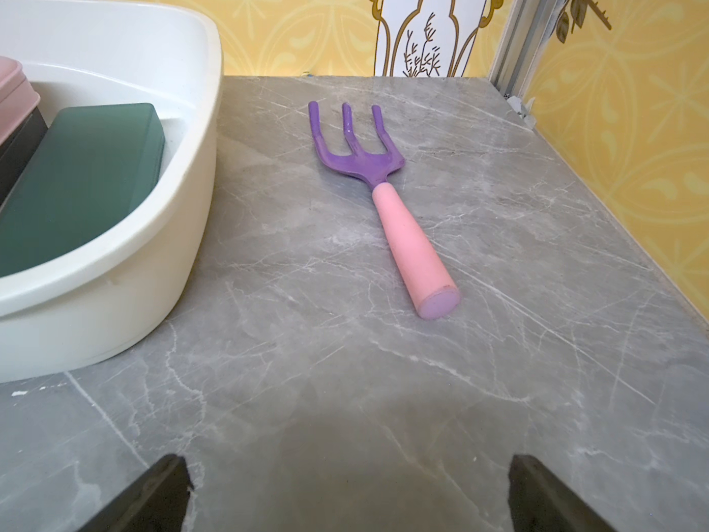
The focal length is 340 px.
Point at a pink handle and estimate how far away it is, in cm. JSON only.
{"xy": [432, 289], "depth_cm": 19.1}
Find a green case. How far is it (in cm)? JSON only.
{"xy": [89, 176], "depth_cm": 21.7}
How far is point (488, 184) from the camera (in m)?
0.295
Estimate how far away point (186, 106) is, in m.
0.302
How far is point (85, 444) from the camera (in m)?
0.152
